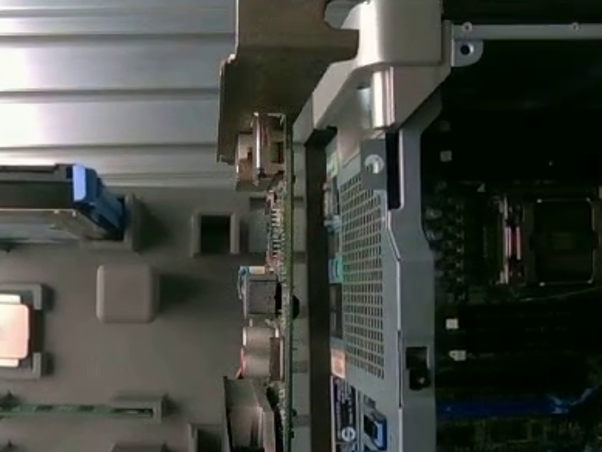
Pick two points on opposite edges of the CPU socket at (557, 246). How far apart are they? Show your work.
Actual size ≈ 7.0 cm
Opposite edges: (556, 187), (558, 286)
Apparent size = √((558 − 556)² + (286 − 187)²) = 99 px
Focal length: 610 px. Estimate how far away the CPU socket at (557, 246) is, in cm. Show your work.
Distance from the camera = focal length × actual size / apparent size = 610 × 7.0 / 99 = 43.1 cm
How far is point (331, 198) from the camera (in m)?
0.409
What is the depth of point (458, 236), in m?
0.426
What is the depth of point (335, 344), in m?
0.415
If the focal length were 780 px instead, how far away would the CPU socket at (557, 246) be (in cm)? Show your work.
Distance from the camera = focal length × actual size / apparent size = 780 × 7.0 / 99 = 55.2 cm
